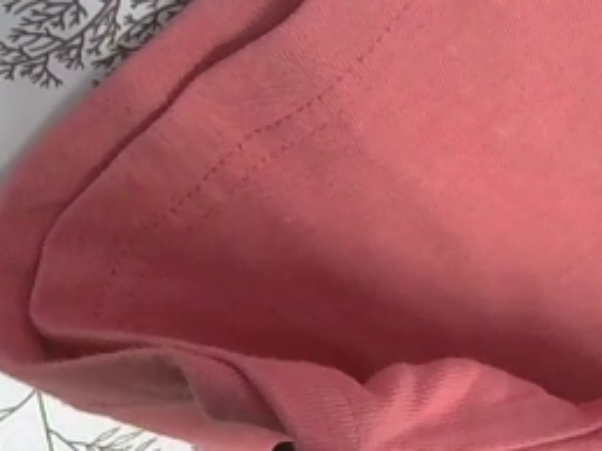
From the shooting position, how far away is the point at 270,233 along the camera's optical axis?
17.6 cm

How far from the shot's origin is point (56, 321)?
0.525 feet

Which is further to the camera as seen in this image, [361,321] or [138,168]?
[361,321]

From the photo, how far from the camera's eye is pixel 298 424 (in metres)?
0.14

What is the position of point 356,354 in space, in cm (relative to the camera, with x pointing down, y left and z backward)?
(2.9, -1.2, -20.1)

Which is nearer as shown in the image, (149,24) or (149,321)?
(149,24)

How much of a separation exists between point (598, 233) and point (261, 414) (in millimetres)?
97

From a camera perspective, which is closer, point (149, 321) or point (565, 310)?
point (149, 321)

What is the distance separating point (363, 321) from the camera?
0.647 ft

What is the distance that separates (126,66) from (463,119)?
0.205 feet

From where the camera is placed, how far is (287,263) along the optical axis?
18.1 cm

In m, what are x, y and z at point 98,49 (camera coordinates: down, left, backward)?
(-0.027, 0.031, -0.147)

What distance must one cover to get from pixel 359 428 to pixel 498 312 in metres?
0.07

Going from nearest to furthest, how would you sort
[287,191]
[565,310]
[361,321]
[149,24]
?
[149,24]
[287,191]
[361,321]
[565,310]

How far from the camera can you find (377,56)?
15.5 cm

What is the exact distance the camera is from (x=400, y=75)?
0.16 metres

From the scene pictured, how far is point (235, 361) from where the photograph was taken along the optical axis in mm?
144

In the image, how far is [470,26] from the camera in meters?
0.16

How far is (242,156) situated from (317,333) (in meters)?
0.05

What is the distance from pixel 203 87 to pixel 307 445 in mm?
59

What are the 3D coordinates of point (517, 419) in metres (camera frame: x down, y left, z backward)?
(0.043, -0.048, -0.197)

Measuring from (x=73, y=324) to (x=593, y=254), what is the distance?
0.12 meters

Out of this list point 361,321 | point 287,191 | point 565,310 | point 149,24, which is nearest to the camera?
point 149,24
